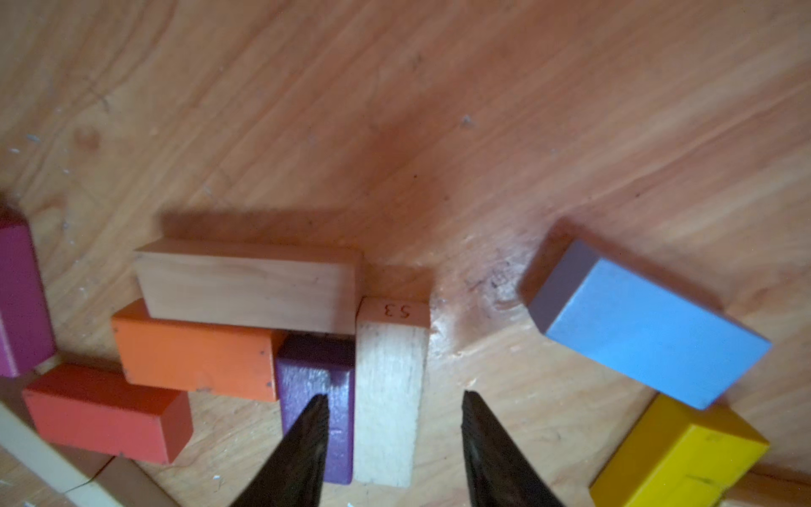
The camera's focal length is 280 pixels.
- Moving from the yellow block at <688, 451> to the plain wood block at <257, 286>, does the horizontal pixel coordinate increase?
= no
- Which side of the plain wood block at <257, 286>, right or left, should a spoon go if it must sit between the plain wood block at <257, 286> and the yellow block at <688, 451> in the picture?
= right
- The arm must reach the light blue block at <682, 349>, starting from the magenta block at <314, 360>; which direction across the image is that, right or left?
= right
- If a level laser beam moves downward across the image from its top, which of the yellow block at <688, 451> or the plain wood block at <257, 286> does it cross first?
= the plain wood block
